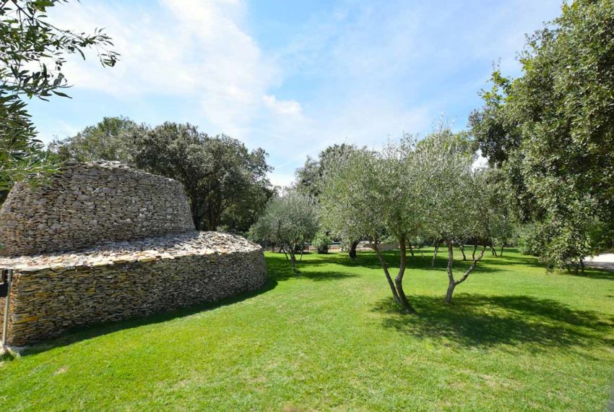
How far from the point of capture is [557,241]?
7.57 m

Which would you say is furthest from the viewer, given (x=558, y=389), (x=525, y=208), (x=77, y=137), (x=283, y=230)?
(x=77, y=137)

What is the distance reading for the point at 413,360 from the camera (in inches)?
273

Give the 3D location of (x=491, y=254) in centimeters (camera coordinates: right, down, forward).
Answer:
(2858, 744, 3991)

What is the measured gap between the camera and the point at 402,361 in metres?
6.86

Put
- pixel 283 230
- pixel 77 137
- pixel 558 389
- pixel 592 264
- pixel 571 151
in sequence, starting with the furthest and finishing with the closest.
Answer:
pixel 77 137
pixel 592 264
pixel 283 230
pixel 571 151
pixel 558 389

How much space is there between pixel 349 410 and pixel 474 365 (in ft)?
12.8

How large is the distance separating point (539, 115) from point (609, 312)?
32.1 feet

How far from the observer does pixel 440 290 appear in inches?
598

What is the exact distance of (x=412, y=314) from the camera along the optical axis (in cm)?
1073

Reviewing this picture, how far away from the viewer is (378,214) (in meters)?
9.86

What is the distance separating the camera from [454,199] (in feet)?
32.9

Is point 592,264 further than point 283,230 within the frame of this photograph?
Yes

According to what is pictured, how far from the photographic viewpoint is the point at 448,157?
10.2m

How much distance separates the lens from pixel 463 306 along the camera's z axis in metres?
12.1

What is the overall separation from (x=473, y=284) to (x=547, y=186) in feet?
41.3

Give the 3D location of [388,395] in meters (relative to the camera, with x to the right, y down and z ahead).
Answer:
(1.71, 4.00, 5.44)

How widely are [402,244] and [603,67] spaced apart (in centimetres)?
738

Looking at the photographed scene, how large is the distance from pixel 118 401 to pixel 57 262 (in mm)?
6477

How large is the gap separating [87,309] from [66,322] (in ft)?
1.97

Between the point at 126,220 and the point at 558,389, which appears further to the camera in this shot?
the point at 126,220

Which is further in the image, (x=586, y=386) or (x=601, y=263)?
(x=601, y=263)

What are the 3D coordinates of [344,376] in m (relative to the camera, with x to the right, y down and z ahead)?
(0.88, 4.06, 6.12)
